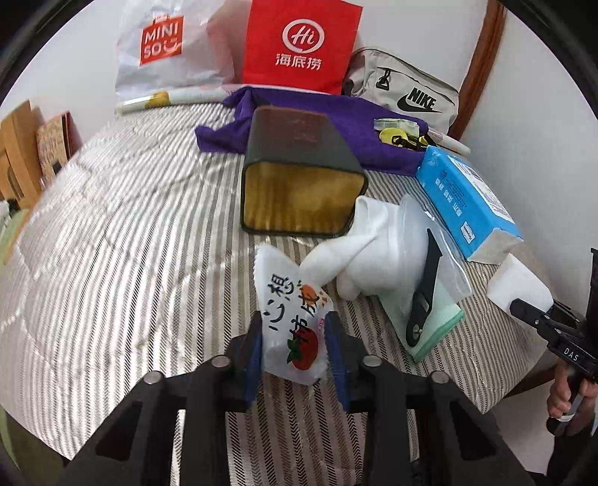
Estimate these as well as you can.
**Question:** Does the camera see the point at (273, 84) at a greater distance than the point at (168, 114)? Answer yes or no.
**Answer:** Yes

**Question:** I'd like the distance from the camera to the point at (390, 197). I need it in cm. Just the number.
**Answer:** 23.7

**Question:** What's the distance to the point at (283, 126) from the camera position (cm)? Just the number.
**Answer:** 15.5

